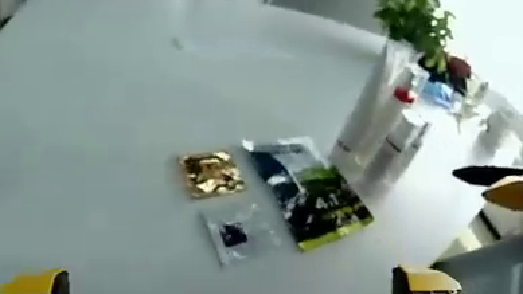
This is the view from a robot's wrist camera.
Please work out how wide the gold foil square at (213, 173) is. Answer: Somewhere near 62 mm.
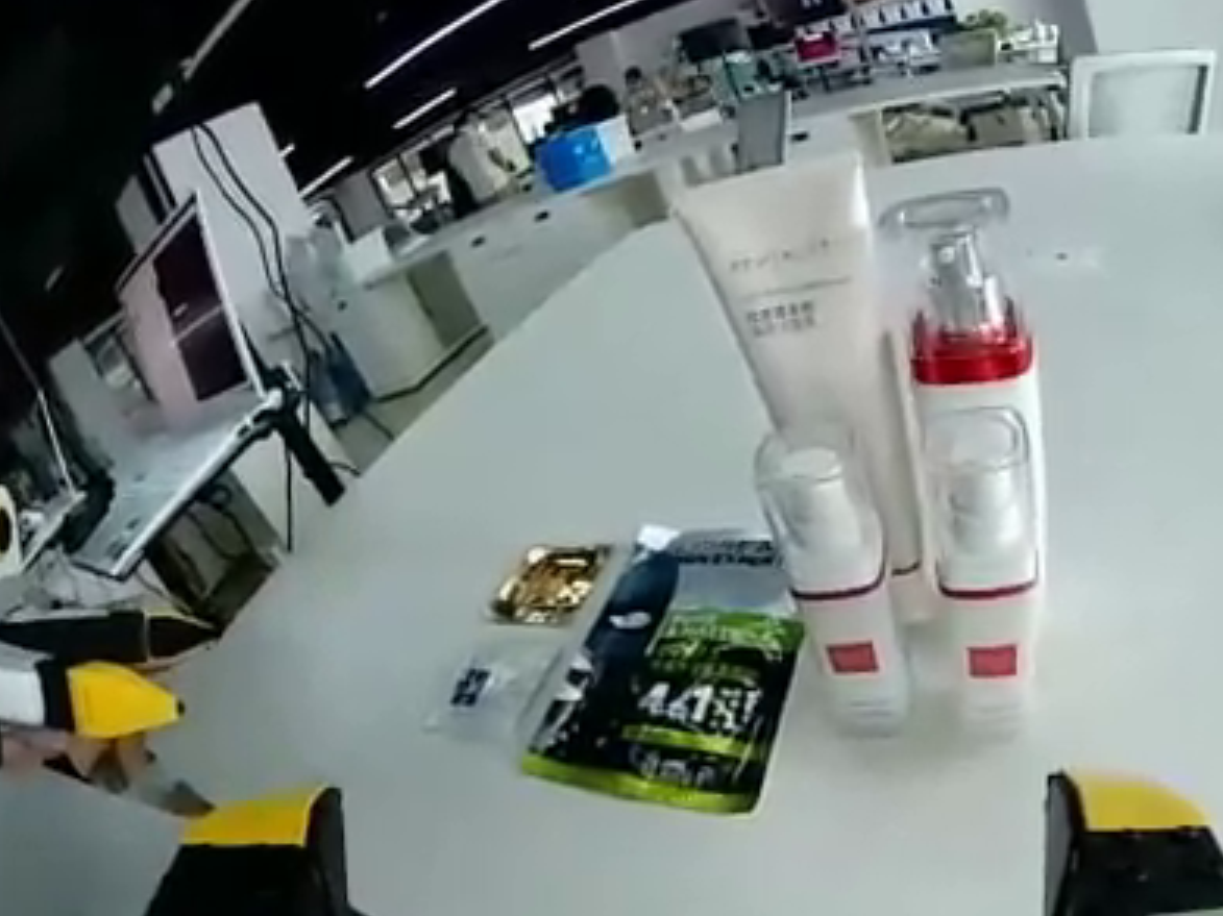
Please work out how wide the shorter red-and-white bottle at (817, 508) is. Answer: Somewhere near 27 mm.
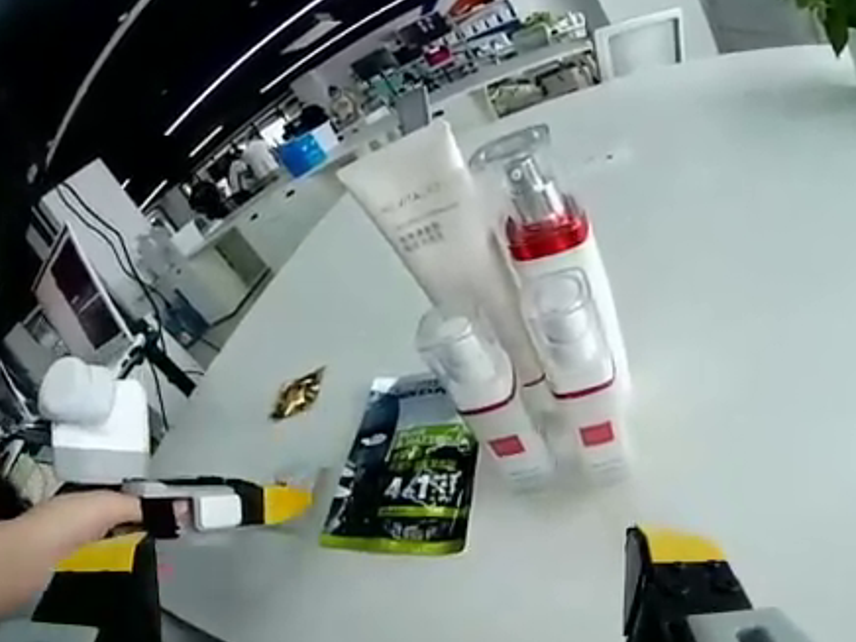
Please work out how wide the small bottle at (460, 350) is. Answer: Somewhere near 29 mm.
